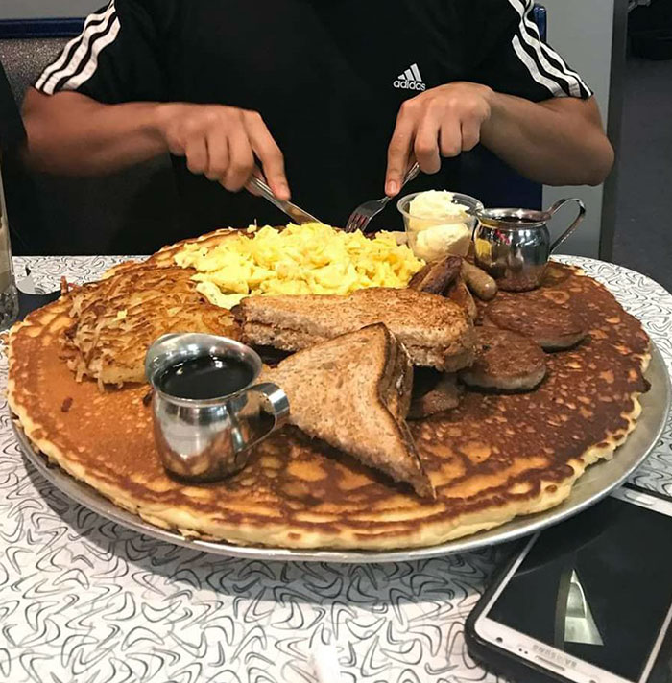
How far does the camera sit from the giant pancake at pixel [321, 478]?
About 25.8in.
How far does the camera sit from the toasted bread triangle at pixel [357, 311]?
About 29.6in.
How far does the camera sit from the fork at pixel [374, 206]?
About 37.3in.
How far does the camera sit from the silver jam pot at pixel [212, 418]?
About 24.8in.
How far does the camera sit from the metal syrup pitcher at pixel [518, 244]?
About 33.5in.
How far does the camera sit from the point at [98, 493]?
About 26.0in.
